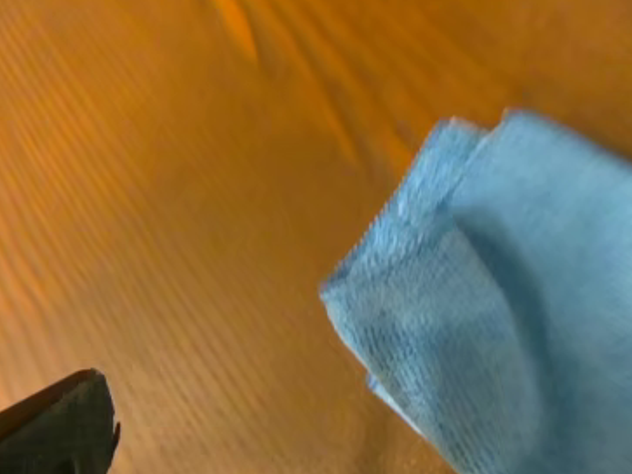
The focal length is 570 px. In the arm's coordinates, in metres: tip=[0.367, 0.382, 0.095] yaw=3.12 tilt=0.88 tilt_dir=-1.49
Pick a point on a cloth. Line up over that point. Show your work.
Cloth: at (544, 279)
Spot straight below the gripper: (416, 446)
Error right in the picture: about 0.042 m
Error up in the picture: about 0.046 m
Picture right, in the arm's axes = (cos(yaw), sin(yaw)) = (cos(3.12), sin(3.12)) = (-1.000, 0.022)
Picture up, in the arm's axes = (-sin(yaw), cos(yaw)) = (-0.022, -1.000)
Move = error right * picture right + error up * picture up = 0.042 * (-1.000, 0.022) + 0.046 * (-0.022, -1.000) = (-0.043, -0.045) m
Target = tip + move = (0.367, 0.382) + (-0.043, -0.045) = (0.324, 0.337) m
Length of the move = sqrt((-0.043)^2 + (-0.045)^2) = 0.062 m
Lined up before moving (within 0.02 m)? 0.062 >= 0.02, so no
